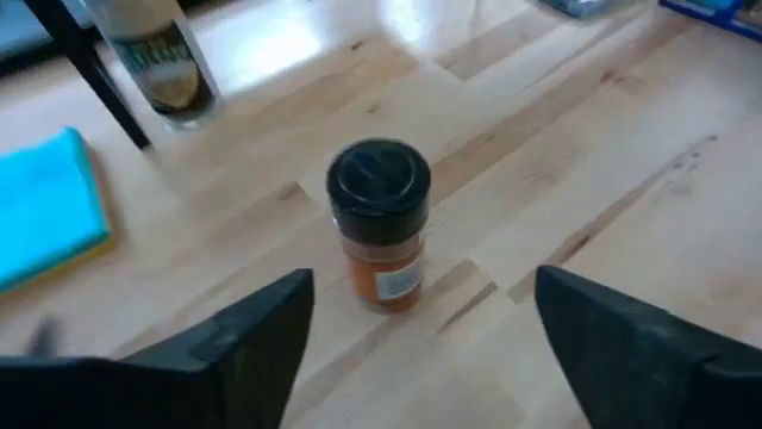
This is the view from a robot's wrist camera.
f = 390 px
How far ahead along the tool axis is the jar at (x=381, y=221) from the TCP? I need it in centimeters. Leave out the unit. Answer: 5.7
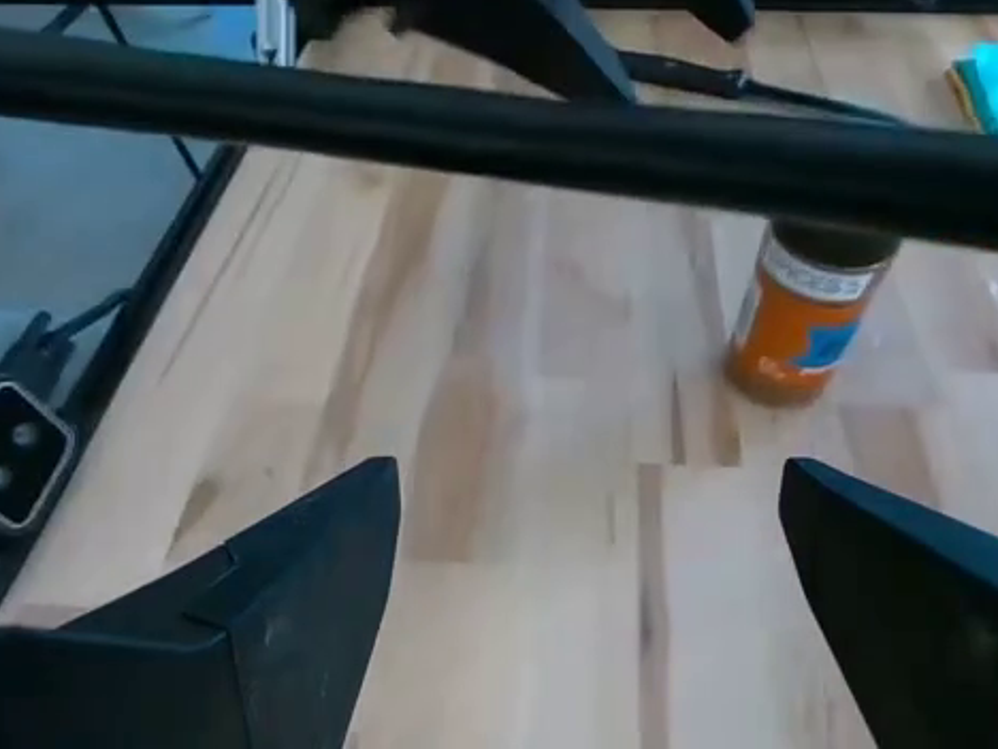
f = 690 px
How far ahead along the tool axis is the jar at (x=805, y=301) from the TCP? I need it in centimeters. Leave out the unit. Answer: 14.4
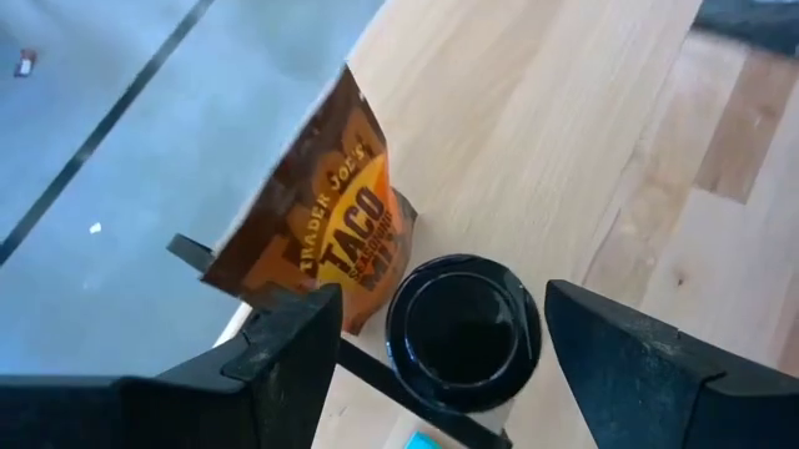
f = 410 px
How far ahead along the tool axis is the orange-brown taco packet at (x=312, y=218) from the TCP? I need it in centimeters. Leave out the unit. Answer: 3.2
